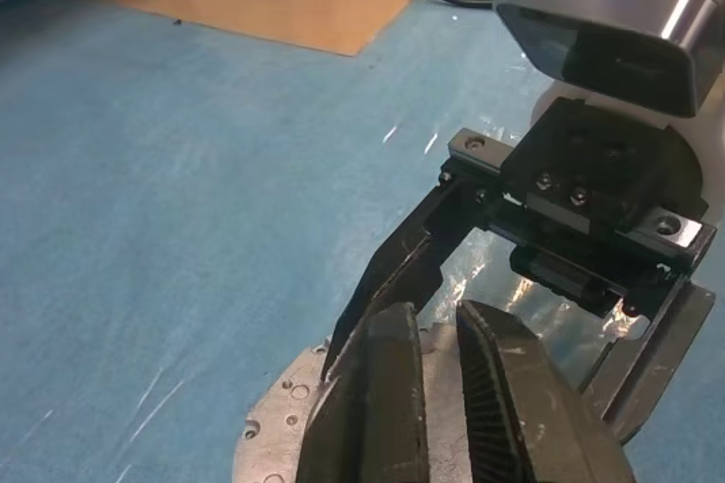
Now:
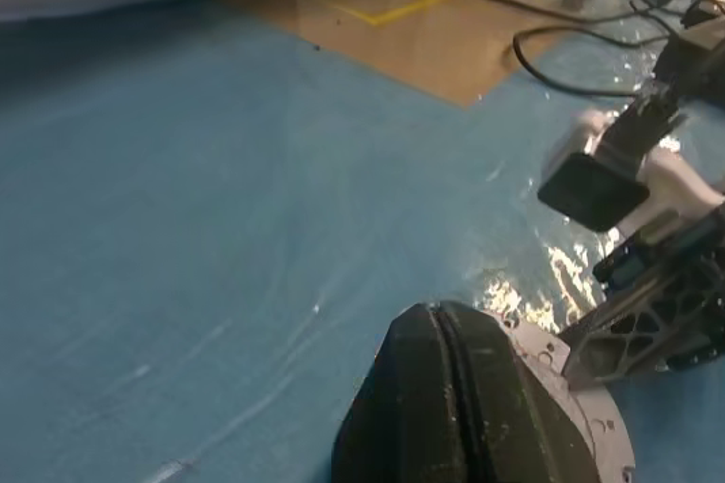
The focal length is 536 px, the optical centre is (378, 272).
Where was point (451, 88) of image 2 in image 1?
[338, 35]
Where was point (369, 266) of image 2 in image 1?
[232, 290]
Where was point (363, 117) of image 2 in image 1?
[230, 95]
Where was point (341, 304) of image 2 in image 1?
[195, 352]
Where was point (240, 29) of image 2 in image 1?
[86, 18]
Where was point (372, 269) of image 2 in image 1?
[236, 293]
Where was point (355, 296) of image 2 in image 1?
[212, 336]
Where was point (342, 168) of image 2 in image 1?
[202, 167]
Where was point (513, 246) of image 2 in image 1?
hidden
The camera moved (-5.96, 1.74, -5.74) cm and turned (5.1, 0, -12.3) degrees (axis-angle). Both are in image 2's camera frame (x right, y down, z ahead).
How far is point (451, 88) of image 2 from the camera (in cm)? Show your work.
Same point in image 1: (338, 35)
Lens distortion: small
Corrected for the turn = (338, 35) rotated by (-5.1, 0, 12.3) degrees = (384, 87)
Parallax in x = 384 - 451 = -67 px
Pixels from centre = 384 - 378 = 6 px
Depth = (focal length * move right - pixels from centre * move ahead) / parallax = (536 * (-5.96) - 6 * (-5.74)) / (-67) = (-3194.56 - (-34.44)) / (-67) = -3160.12 / (-67) = 47.2 cm
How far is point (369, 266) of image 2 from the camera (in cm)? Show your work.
Same point in image 1: (232, 290)
Lens distortion: small
Corrected for the turn = (232, 290) rotated by (-5.1, 0, 12.3) degrees = (226, 306)
Parallax in x = 226 - 369 = -143 px
Pixels from centre = 226 - 378 = -152 px
Depth = (focal length * move right - pixels from centre * move ahead) / parallax = (536 * (-5.96) - (-152) * (-5.74)) / (-143) = (-3194.56 - 872.48) / (-143) = -4067.04 / (-143) = 28.4 cm
